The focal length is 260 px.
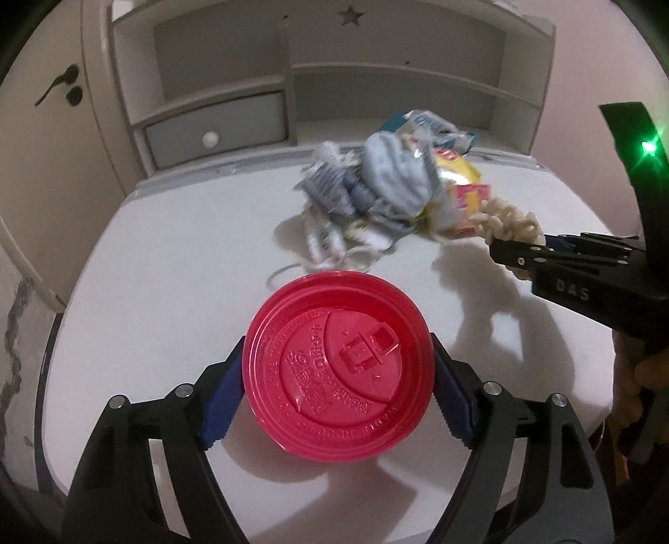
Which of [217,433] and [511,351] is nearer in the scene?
[217,433]

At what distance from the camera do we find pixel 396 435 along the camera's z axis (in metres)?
0.083

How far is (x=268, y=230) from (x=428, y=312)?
153 millimetres

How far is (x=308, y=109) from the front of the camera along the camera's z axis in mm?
426

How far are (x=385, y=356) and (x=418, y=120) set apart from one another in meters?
0.309

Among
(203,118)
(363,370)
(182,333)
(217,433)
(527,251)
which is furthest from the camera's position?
(203,118)

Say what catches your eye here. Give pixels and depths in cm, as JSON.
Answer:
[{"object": "red plastic cup lid", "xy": [339, 368], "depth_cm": 10.1}]

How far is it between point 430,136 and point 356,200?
0.197 meters

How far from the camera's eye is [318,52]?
13.36 inches

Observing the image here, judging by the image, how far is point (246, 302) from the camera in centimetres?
17.7

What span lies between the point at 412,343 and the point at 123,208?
1.310 feet

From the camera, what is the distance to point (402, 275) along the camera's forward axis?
0.192m

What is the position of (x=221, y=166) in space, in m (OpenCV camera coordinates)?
(-0.162, -0.149, 0.320)

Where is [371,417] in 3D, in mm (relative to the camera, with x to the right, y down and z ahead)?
(14, 58, 89)

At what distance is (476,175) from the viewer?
0.227 metres

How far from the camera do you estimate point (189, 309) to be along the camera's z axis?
17.2 centimetres

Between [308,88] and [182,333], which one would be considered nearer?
[182,333]

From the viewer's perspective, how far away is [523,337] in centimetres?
15.2
